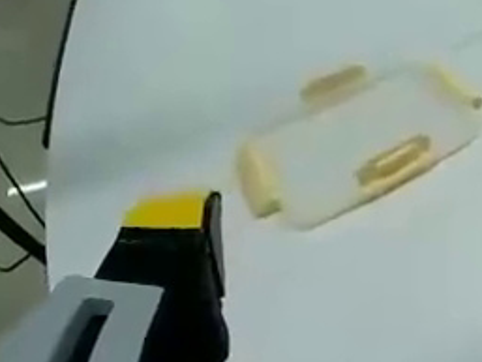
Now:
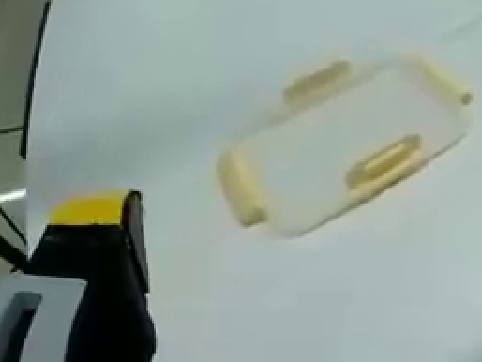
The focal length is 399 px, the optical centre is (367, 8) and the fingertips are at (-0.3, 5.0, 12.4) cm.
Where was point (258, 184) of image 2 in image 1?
[274, 178]
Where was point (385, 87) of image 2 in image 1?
[398, 91]
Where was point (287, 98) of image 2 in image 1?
[304, 98]
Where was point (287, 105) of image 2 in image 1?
[304, 105]
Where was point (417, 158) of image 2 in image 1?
[427, 158]
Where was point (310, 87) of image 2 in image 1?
[325, 89]
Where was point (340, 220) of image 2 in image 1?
[350, 215]
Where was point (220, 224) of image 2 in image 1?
[236, 216]
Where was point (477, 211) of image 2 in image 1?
out of view
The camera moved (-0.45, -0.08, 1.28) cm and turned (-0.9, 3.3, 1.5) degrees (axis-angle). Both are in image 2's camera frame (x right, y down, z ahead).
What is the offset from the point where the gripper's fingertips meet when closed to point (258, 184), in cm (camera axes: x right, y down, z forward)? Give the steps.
Same point in image 1: (274, 178)
Lens distortion: too large to triangulate
Estimated depth ≈ 26.5 cm
Right of the camera ≈ -8.0 cm
Down from the camera ≈ 12.9 cm
From the fingertips = (right, down, depth) - fingertips = (-8.0, 12.9, 26.5) - (-0.3, 5.0, 12.4) = (-7.7, 7.9, 14.1) cm
Between the fingers? no
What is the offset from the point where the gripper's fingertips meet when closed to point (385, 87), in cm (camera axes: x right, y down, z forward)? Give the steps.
Same point in image 1: (398, 91)
Lens distortion: small
Without the rotation = (398, 91) rotated by (0.9, -3.3, -1.5) degrees = (377, 84)
Shift in x = 377 - 385 = -8 px, too small to triangulate
Estimated depth ≈ 34.1 cm
Right of the camera = (x - centre x) · depth / focal length = (385 - 367) · 34.1 / 399 = 1.5 cm
Down from the camera = (y - centre y) · depth / focal length = (87 - 8) · 34.1 / 399 = 6.8 cm
From the fingertips = (right, down, depth) - fingertips = (1.5, 6.8, 34.1) - (-0.3, 5.0, 12.4) = (1.8, 1.8, 21.7) cm
Between the fingers? no
